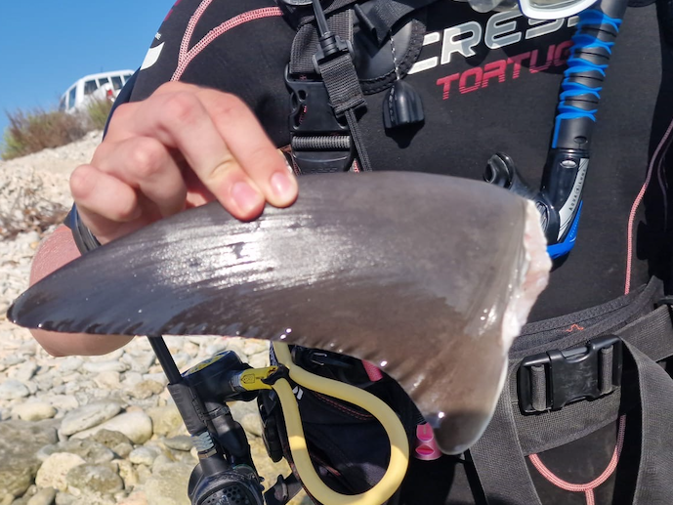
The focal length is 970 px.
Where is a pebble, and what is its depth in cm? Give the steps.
Position in the image: (127, 426)
Edges: (79, 433), (150, 426)
Span in the image = √((150 - 79)² + (433 - 426)²) = 71 px
Physical span ≈ 13.4 cm
Depth = focal length × physical span / span in the image = 970 × 13.4 / 71 = 183.1 cm
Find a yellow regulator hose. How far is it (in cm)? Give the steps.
Position in the image: (301, 442)
Edges: (273, 343), (385, 499)
Span in the image = √((385 - 273)² + (499 - 343)²) = 192 px
Physical span ≈ 13.5 cm
Depth = focal length × physical span / span in the image = 970 × 13.5 / 192 = 68.2 cm
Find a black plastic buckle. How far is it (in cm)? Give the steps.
Position in the image: (571, 374)
Edges: (519, 394), (622, 357)
Span in the image = √((622 - 519)² + (394 - 357)²) = 109 px
Physical span ≈ 7.4 cm
Depth = focal length × physical span / span in the image = 970 × 7.4 / 109 = 65.9 cm
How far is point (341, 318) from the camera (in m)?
0.487
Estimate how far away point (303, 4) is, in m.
0.632
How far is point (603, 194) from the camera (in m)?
0.677
